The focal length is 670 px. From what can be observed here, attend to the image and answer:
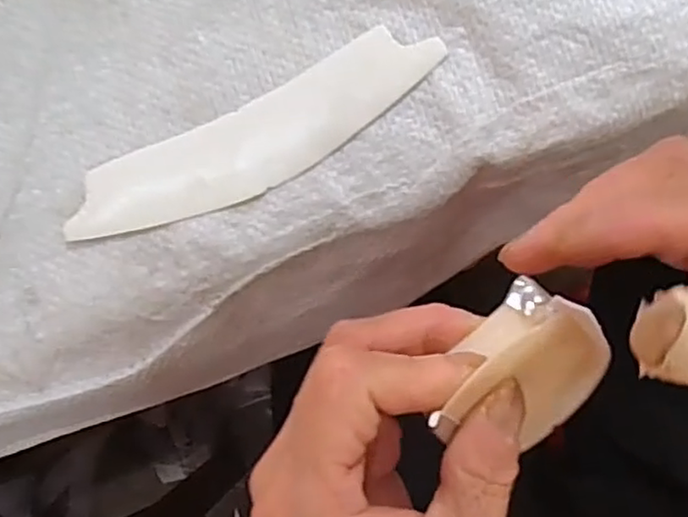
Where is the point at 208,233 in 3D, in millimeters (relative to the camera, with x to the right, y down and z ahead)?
(-52, -9, 264)

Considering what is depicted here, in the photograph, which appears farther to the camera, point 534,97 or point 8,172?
point 8,172

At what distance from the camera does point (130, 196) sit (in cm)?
26.9

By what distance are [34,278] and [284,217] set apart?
0.101 m

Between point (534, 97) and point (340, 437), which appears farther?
point (534, 97)

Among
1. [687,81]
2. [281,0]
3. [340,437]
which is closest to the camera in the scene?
[340,437]

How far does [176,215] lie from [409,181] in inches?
3.57

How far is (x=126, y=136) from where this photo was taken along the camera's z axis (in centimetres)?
27.5

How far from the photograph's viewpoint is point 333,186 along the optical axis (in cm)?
25.8

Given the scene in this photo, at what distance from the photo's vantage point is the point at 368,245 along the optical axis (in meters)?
0.268

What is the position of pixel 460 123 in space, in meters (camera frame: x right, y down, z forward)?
(0.044, -0.050, 0.250)

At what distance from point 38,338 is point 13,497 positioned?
831mm

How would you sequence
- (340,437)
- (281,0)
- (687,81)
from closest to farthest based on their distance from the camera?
(340,437) → (687,81) → (281,0)

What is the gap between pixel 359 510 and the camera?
0.163 meters

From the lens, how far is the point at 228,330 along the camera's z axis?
29.0 centimetres

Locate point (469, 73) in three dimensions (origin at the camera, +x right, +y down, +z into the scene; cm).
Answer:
(4.7, -6.9, 25.3)

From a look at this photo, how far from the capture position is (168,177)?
0.266m

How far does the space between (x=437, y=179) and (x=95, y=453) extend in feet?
3.079

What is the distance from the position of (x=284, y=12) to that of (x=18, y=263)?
14.3cm

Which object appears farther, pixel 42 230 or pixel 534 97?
pixel 42 230

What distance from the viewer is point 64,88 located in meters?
0.280

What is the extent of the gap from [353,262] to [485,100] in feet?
0.269

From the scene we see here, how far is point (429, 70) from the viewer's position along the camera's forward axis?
0.255 m
